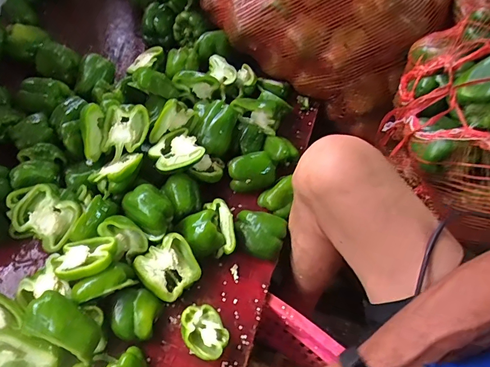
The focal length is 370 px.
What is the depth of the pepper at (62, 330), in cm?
47.8
